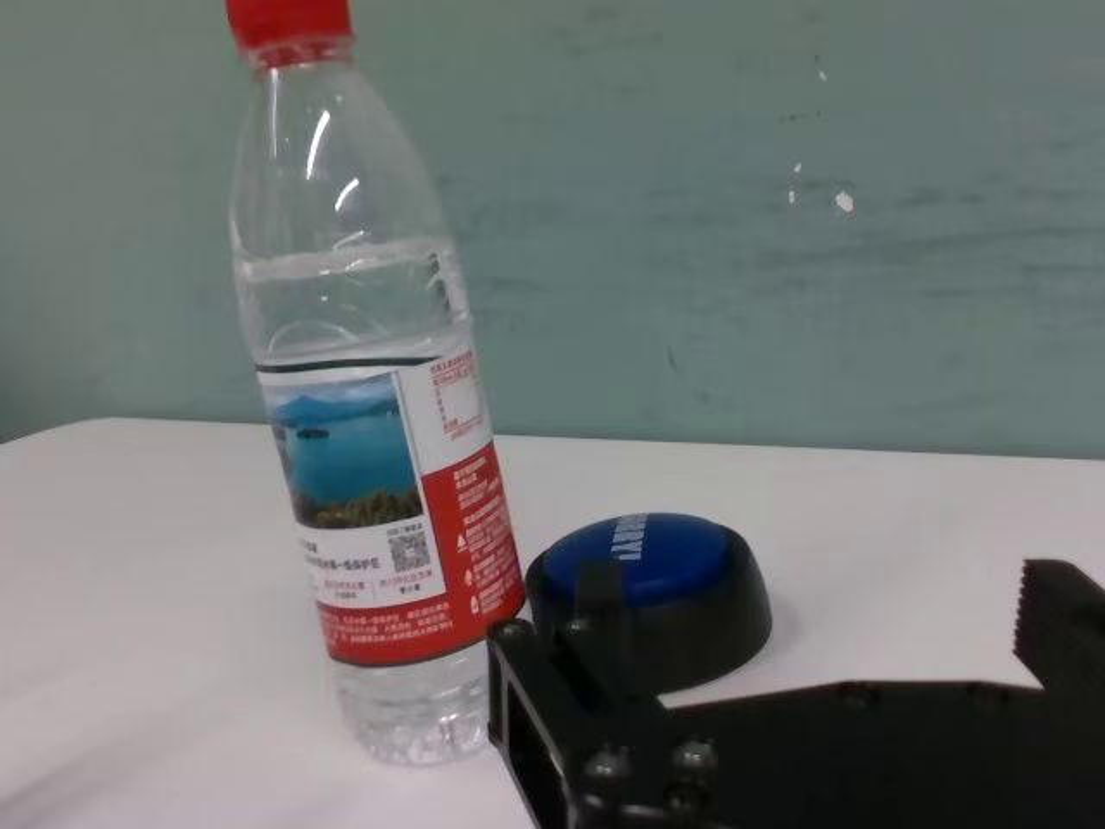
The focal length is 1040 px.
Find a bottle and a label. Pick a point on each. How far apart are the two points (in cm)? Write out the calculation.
Bottle: at (347, 268), depth ≈ 27.5 cm
Label: at (385, 448), depth ≈ 28.2 cm
Difference across the image ≈ 4.8 cm
Depth difference = 28.2 - 27.5 = 0.7 cm
Total distance = √(difference across the image² + depth difference²) = √(4.8² + 0.7²) = 4.9 cm
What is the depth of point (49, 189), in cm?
89.2
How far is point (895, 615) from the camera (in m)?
0.359
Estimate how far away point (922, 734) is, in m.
0.114
